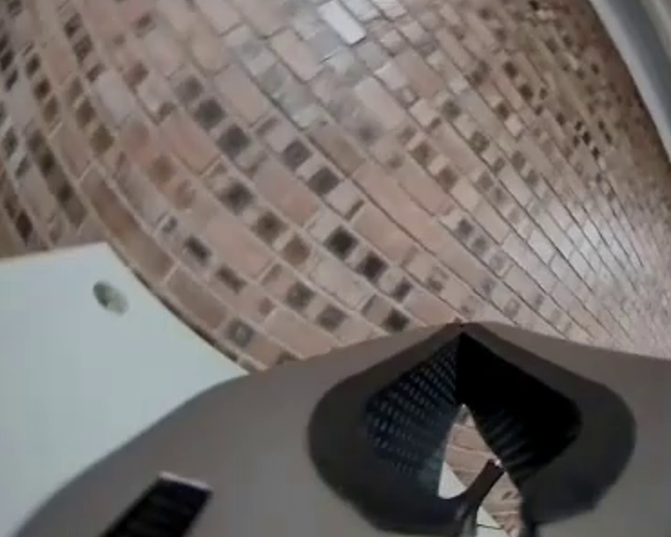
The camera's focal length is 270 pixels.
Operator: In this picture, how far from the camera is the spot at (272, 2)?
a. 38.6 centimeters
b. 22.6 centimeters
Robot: a. 38.6 centimeters
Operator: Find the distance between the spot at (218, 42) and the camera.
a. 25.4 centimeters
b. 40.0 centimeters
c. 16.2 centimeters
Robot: b. 40.0 centimeters
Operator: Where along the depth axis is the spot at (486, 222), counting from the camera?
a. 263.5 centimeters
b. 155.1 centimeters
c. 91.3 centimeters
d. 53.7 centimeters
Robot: d. 53.7 centimeters
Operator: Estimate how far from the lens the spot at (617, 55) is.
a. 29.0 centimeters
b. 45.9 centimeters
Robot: b. 45.9 centimeters
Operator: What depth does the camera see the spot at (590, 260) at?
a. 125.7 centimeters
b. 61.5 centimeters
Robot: b. 61.5 centimeters
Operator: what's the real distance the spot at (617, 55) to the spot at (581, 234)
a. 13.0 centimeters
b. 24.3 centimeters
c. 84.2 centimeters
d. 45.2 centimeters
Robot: c. 84.2 centimeters
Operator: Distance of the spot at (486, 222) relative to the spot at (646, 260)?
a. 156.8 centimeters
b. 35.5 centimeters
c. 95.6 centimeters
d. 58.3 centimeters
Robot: c. 95.6 centimeters
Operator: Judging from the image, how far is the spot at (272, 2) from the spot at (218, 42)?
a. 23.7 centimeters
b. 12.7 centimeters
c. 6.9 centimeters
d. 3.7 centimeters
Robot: b. 12.7 centimeters
